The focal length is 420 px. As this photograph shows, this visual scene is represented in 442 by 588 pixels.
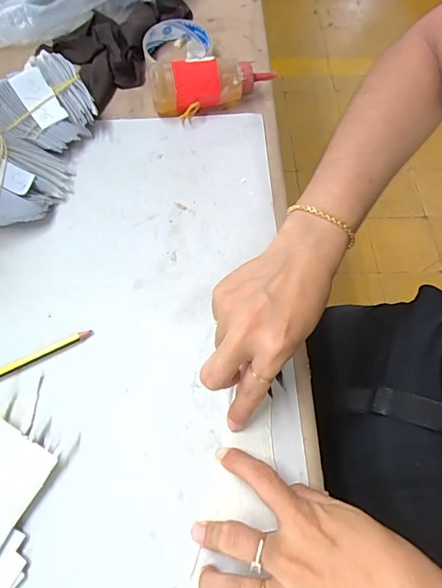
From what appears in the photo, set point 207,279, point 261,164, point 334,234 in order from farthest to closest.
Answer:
point 261,164
point 207,279
point 334,234

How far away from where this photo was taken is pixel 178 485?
12.26 inches

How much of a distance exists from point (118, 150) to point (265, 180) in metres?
0.161

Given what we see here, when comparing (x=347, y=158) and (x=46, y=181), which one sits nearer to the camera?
(x=347, y=158)

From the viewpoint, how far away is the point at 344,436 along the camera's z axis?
0.396 m

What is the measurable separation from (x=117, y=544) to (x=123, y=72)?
0.473 metres

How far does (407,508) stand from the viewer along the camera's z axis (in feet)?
1.031

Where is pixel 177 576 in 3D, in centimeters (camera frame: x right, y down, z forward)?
(-2.9, 18.7, 28.8)

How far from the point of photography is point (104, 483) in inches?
12.20

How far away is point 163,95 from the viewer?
44.0 centimetres

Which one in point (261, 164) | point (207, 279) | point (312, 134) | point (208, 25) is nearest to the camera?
point (207, 279)

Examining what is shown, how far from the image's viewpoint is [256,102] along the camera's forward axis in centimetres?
47.8

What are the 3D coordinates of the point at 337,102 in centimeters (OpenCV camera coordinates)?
(41.9, -69.3, 148.0)

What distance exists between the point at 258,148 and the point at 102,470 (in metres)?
0.341

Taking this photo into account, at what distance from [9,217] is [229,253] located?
0.672 feet

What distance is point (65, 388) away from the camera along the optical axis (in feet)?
1.109

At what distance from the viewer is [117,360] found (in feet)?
1.143

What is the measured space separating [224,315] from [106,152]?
255 mm

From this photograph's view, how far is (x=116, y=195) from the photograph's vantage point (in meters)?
0.422

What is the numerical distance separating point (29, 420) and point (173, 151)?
0.293m

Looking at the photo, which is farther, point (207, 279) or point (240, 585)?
point (207, 279)

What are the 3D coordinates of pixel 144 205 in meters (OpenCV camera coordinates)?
(-0.077, -0.089, 0.415)

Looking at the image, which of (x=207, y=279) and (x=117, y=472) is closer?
(x=117, y=472)
